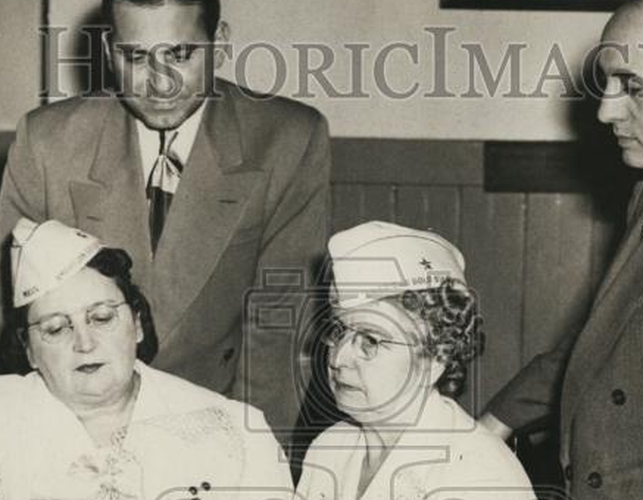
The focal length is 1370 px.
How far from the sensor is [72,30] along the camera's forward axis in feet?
13.0

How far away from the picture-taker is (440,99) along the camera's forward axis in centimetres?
394

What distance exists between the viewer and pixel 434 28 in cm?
386

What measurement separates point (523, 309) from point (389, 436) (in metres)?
1.82

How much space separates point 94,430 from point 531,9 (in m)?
2.04

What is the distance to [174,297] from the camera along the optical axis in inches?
104

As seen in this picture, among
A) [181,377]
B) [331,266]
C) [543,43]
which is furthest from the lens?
[543,43]

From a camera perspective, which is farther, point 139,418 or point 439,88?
point 439,88

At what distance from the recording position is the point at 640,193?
8.36ft

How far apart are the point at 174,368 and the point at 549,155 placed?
1.59 m

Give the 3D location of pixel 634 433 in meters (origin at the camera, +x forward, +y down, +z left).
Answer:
(2.30, 0.31, -0.53)

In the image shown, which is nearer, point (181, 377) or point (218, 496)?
point (218, 496)

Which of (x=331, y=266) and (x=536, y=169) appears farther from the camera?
(x=536, y=169)

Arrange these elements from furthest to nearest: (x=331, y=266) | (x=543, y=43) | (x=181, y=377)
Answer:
(x=543, y=43), (x=181, y=377), (x=331, y=266)

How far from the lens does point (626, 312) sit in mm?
2320

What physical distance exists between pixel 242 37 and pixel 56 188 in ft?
4.52

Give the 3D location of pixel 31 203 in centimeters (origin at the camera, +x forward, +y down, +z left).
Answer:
(263, -9, 55)

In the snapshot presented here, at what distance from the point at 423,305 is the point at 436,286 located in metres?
0.04

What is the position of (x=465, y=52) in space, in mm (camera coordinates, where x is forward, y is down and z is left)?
(3858, -546, -401)

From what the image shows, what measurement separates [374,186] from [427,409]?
1.81m

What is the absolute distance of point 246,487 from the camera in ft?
7.35

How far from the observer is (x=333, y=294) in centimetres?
213

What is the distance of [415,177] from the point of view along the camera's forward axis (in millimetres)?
3891
